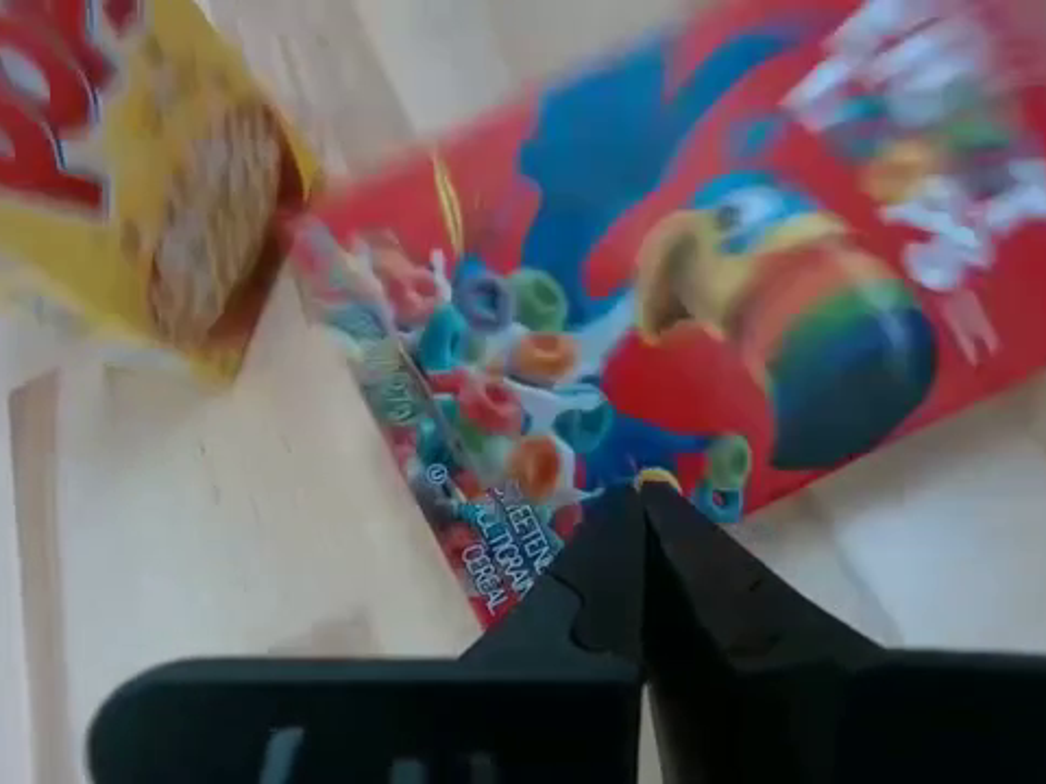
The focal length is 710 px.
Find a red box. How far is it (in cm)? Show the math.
Position in the image: (770, 240)
Endpoints: (619, 56), (822, 473)
Span in the image = sqrt((822 - 619)**2 + (473 - 56)**2) = 464 px
Physical span ~ 8.5 cm
Distance from the camera = focal length * physical span / span in the image = 710 * 8.5 / 464 = 13.0 cm
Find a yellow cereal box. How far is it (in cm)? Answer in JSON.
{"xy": [83, 162], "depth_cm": 13.6}
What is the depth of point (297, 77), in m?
0.217
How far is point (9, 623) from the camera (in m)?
0.166
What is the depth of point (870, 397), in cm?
12.3
